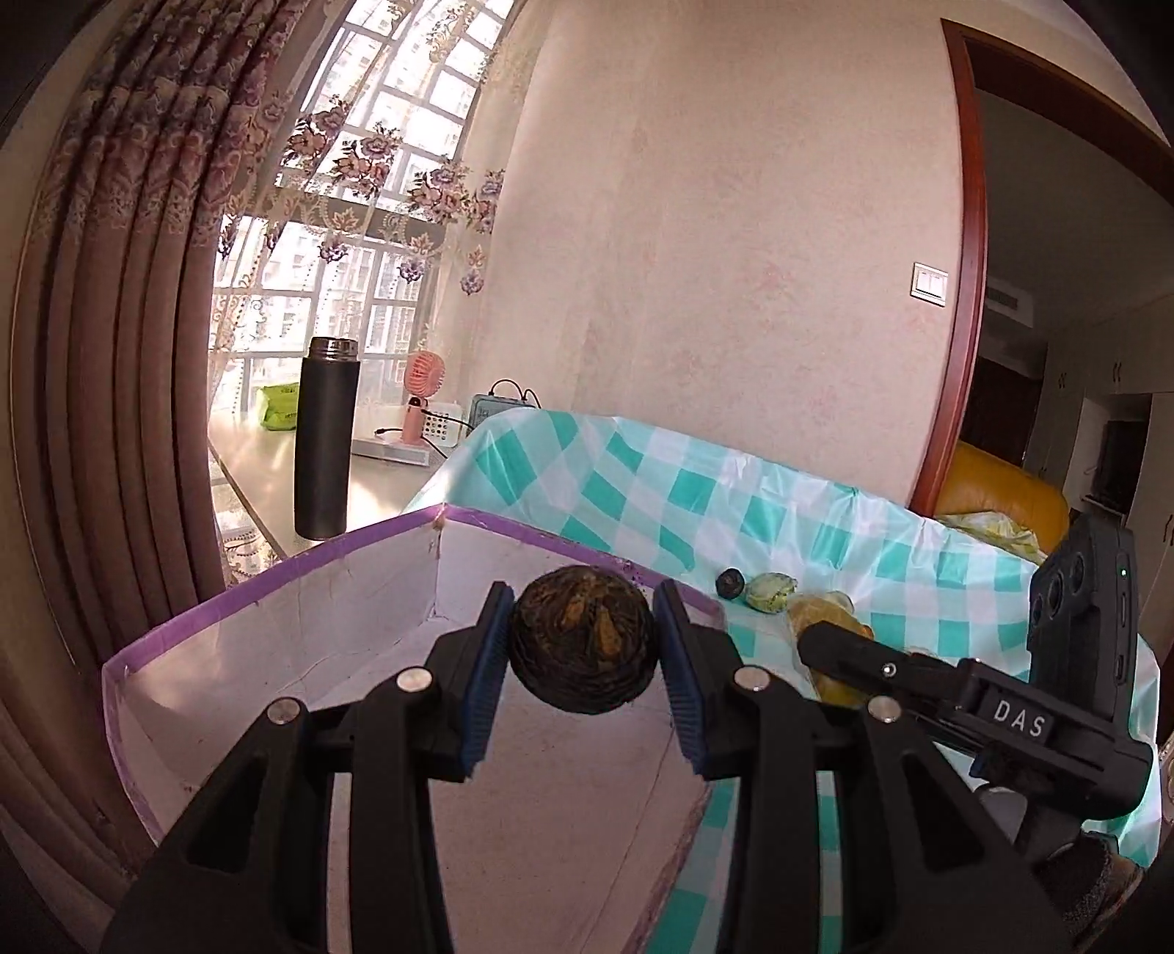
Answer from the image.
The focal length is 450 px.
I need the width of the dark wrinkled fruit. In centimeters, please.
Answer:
3.4 centimeters.
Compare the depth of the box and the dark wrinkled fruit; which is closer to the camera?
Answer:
The dark wrinkled fruit.
